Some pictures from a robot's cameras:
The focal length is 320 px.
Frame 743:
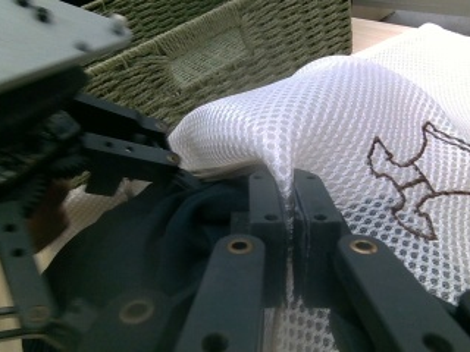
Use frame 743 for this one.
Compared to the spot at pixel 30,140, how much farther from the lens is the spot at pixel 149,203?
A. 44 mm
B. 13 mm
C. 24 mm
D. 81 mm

C. 24 mm

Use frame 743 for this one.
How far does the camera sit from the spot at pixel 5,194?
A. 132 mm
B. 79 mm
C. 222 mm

A. 132 mm

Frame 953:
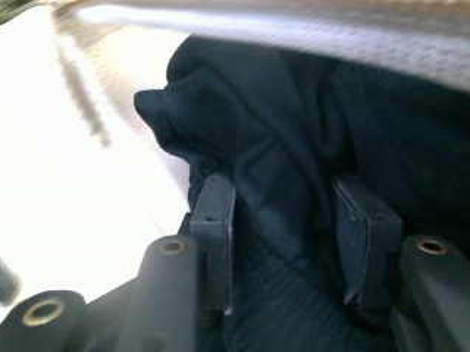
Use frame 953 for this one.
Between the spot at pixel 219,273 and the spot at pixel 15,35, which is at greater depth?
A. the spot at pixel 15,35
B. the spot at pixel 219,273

A. the spot at pixel 15,35

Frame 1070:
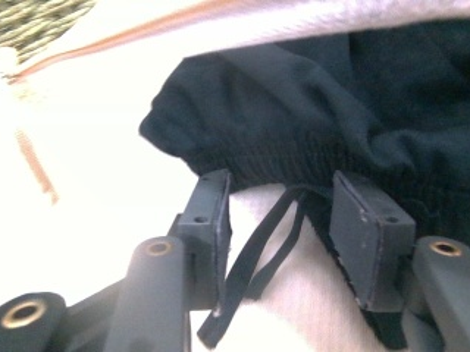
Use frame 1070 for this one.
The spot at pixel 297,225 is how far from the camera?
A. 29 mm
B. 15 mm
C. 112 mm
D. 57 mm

C. 112 mm

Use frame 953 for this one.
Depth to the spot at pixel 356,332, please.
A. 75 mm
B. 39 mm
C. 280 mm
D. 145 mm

A. 75 mm

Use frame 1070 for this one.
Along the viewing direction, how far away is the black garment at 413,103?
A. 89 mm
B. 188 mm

A. 89 mm

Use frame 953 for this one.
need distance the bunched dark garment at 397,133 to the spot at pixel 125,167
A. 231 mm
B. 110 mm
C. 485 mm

B. 110 mm

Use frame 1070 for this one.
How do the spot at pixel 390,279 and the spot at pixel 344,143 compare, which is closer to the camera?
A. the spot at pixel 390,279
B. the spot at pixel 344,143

A. the spot at pixel 390,279

